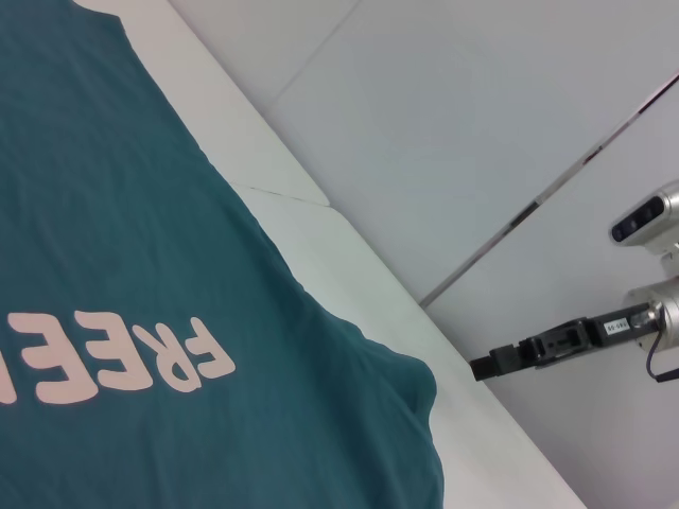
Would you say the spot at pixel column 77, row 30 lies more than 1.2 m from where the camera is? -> nope
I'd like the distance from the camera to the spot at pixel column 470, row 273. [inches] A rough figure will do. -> 33
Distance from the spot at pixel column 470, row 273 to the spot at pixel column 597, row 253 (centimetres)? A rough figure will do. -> 15
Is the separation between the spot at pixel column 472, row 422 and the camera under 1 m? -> yep
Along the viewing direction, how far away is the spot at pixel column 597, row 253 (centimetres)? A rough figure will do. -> 76
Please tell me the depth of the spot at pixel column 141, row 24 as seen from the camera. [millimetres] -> 829
